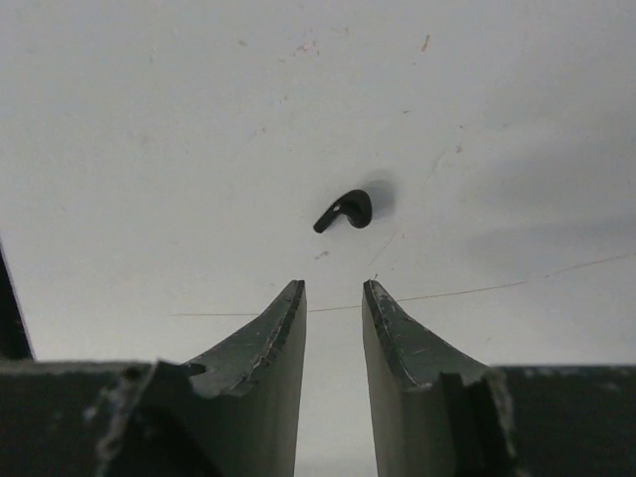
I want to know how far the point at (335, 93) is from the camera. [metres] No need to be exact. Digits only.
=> 0.20
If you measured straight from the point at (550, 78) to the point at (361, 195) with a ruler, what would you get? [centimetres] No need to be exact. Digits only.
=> 10
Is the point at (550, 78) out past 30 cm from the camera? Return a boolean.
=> false
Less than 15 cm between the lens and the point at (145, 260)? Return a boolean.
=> false
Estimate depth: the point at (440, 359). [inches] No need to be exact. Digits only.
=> 3
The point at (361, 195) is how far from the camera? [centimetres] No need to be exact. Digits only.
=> 20
